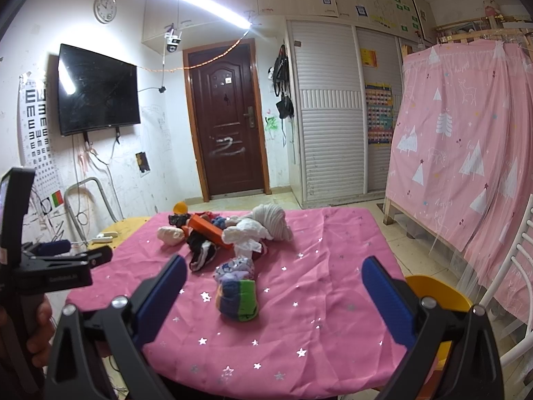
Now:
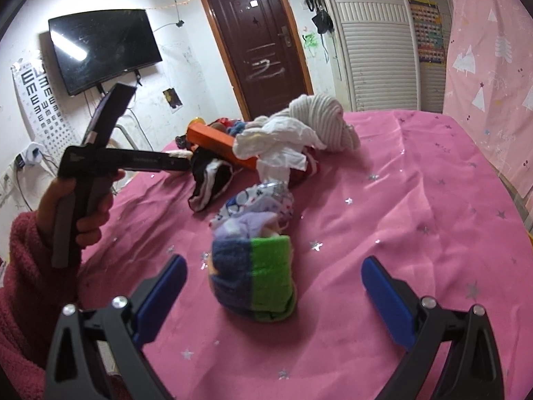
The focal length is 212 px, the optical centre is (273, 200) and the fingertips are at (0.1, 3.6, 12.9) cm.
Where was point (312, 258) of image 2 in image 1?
[264, 295]
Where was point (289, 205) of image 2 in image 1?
[253, 269]
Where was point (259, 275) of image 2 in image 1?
[243, 295]
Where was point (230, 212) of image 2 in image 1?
[225, 270]
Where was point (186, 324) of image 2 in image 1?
[198, 328]
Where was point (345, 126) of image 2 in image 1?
[285, 226]
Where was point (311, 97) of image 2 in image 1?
[266, 206]
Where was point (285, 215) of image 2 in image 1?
[251, 274]
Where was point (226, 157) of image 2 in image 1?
[212, 240]
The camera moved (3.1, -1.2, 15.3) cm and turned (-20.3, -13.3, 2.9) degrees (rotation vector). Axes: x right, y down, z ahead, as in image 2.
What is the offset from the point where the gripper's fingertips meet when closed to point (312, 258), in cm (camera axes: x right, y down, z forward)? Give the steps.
Match in image 1: (264, 295)
Lens distortion: too large to triangulate
Depth ≈ 13.9 cm
Right of the camera = (x - centre x) × depth / focal length = (312 - 273) × 13.9 / 212 = 2.6 cm
Down from the camera = (y - centre y) × depth / focal length = (258 - 200) × 13.9 / 212 = 3.8 cm
Offset = (right, down, depth) - fingertips = (2.6, 3.8, 13.9) - (0.1, 3.6, 12.9) = (2.5, 0.2, 1.0) cm
Between the fingers? maybe
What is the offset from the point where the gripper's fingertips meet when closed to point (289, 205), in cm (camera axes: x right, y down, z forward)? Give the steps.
Match in image 1: (253, 269)
Lens distortion: too large to triangulate
Depth ≈ 14.1 cm
Right of the camera = (x - centre x) × depth / focal length = (289 - 273) × 14.1 / 212 = 1.1 cm
Down from the camera = (y - centre y) × depth / focal length = (205 - 200) × 14.1 / 212 = 0.3 cm
Offset = (right, down, depth) - fingertips = (1.1, 0.3, 14.1) - (0.1, 3.6, 12.9) = (1.0, -3.3, 1.2) cm
Between the fingers? no
